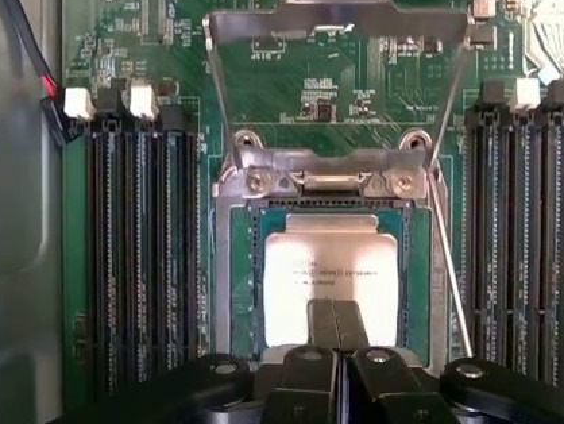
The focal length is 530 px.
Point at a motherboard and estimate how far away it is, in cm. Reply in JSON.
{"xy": [172, 43], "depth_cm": 17.7}
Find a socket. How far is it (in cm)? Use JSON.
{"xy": [327, 189], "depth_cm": 17.0}
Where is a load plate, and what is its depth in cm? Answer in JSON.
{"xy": [333, 16], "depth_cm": 11.8}
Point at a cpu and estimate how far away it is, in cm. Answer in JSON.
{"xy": [331, 253], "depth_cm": 16.8}
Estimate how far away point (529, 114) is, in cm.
15.9
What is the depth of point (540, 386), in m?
0.099
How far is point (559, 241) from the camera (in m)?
0.169
